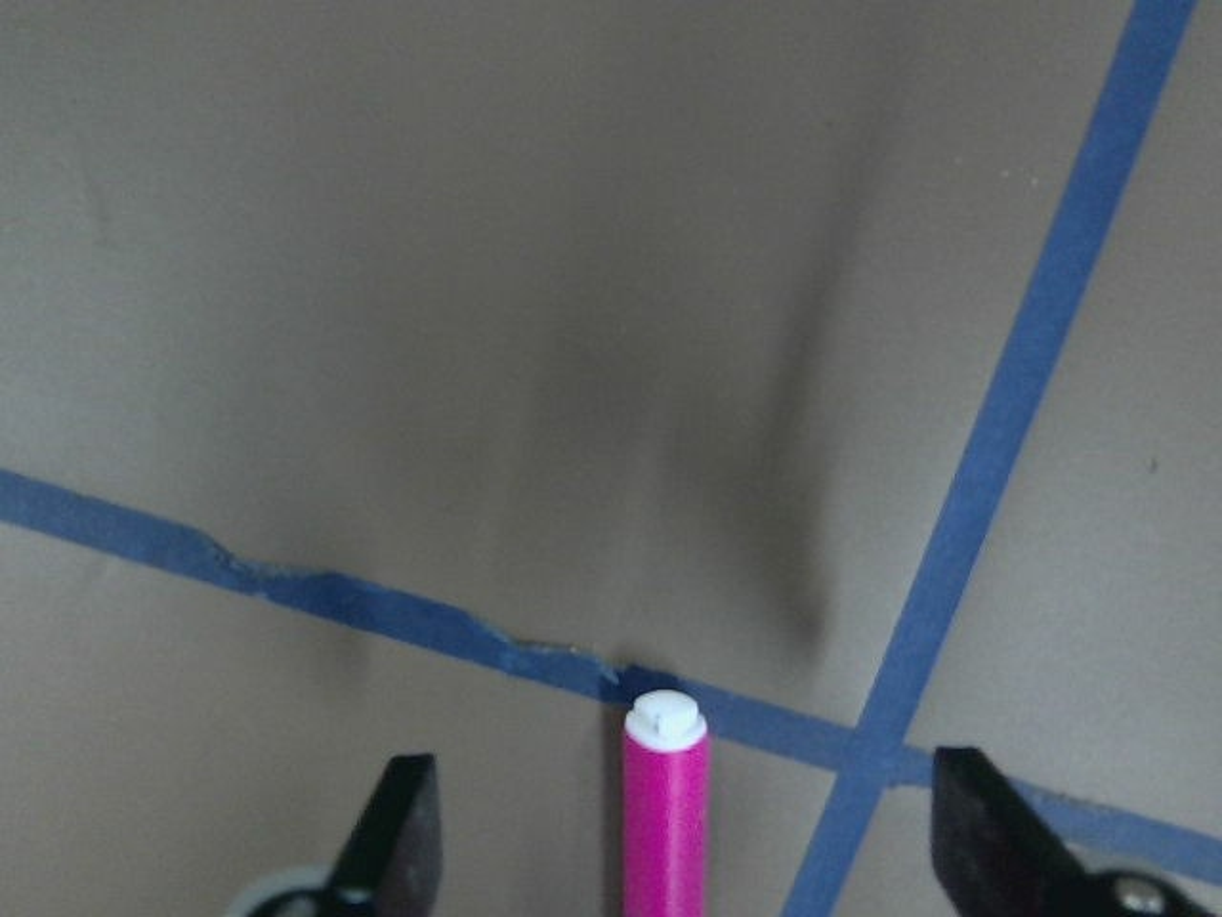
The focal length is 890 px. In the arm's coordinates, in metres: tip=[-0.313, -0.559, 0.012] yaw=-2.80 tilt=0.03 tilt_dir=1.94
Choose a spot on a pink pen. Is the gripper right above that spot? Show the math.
Pink pen: at (665, 812)
Going straight down, the gripper lands at: (678, 769)
Offset right in the image ~ -0.002 m
Offset up in the image ~ -0.009 m
Image right, in the arm's axes = (cos(yaw), sin(yaw)) = (cos(-2.80), sin(-2.80)) = (-0.942, -0.335)
Image up, in the arm's axes = (-sin(yaw), cos(yaw)) = (0.335, -0.942)
Move = offset right * image right + offset up * image up = -0.002 * (-0.942, -0.335) + (-0.009) * (0.335, -0.942) = (-0.001, 0.009) m
New position = tip + move = (-0.313, -0.559) + (-0.001, 0.009) = (-0.314, -0.550) m
Distance to move = sqrt((-0.001)**2 + 0.009**2) = 0.009 m
Lined up (within 0.02 m)? 0.009 < 0.02, so yes
